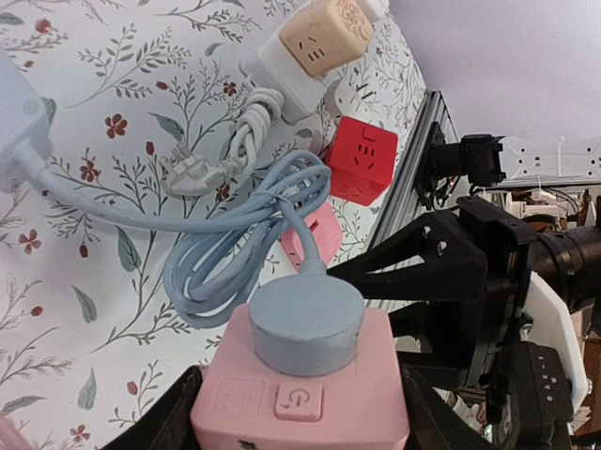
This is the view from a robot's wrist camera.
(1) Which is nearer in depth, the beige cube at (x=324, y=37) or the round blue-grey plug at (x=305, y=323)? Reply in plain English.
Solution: I'd say the round blue-grey plug.
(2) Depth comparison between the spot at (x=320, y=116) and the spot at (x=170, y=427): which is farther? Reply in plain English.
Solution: It would be the spot at (x=320, y=116).
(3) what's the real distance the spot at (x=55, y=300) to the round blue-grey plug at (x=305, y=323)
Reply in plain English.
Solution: Best guess: 16.5 centimeters.
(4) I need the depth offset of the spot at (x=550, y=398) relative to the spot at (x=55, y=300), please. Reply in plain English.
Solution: Looks like -8.3 centimeters.
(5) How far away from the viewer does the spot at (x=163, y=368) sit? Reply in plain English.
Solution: Roughly 20.1 centimeters from the viewpoint.
